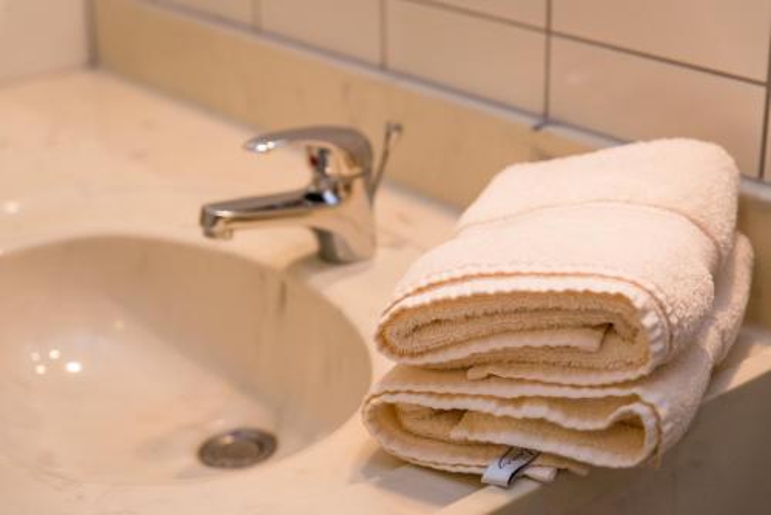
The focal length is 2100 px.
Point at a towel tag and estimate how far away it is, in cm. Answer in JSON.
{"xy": [508, 466], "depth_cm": 133.4}
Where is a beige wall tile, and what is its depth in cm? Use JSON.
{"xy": [654, 99], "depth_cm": 156.8}
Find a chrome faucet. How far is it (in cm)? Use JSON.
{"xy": [319, 198], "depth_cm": 164.6}
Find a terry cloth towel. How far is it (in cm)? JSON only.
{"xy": [557, 409], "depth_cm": 132.0}
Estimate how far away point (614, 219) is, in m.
1.373
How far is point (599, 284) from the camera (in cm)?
128.9
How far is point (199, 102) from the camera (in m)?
2.050
